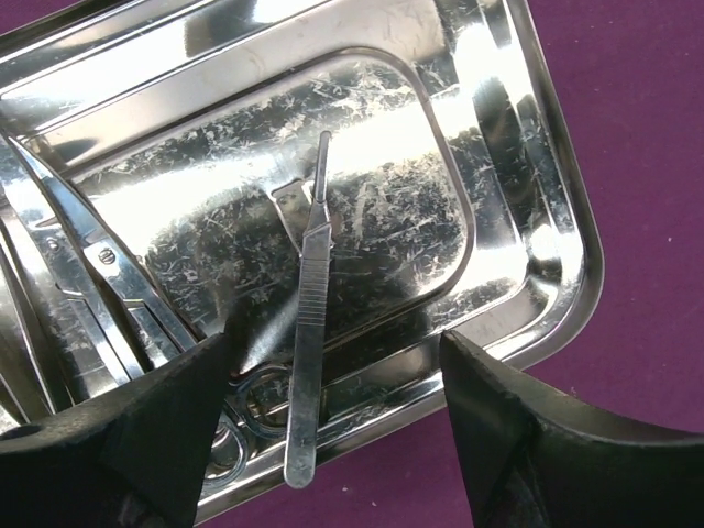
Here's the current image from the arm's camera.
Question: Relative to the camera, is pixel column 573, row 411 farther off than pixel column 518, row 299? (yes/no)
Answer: no

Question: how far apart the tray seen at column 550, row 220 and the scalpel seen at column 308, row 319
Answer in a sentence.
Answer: A straight line from the tray seen at column 550, row 220 to the scalpel seen at column 308, row 319 would be 0.094 meters long.

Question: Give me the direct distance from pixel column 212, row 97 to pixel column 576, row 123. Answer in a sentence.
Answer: Going straight from pixel column 212, row 97 to pixel column 576, row 123 covers 0.127 meters.

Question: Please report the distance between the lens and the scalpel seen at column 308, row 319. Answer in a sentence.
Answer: Relative to the camera, the scalpel seen at column 308, row 319 sits at a depth of 0.152 meters.

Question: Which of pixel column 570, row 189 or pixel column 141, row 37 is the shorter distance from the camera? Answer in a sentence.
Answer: The nearer to the camera, of pixel column 570, row 189 and pixel column 141, row 37, is pixel column 141, row 37.

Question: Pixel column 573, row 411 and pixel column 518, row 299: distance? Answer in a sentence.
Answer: A string stretched from pixel column 573, row 411 to pixel column 518, row 299 would measure 0.084 meters.

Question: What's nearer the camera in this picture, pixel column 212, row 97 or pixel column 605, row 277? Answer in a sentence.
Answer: Weighing pixel column 212, row 97 against pixel column 605, row 277 for camera distance, the nearer is pixel column 212, row 97.

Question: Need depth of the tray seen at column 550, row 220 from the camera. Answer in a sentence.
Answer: The photo places the tray seen at column 550, row 220 at a depth of 0.155 meters.

